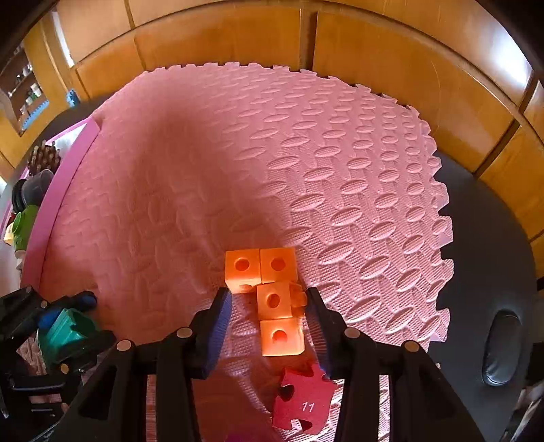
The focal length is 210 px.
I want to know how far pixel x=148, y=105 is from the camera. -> 0.225 m
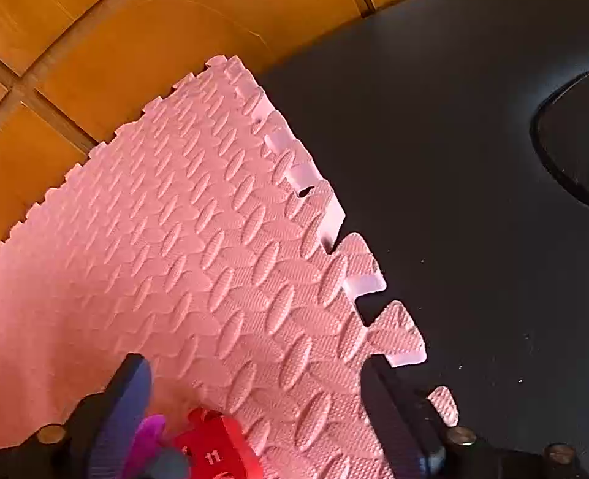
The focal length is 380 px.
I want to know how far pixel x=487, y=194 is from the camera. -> 0.208 m
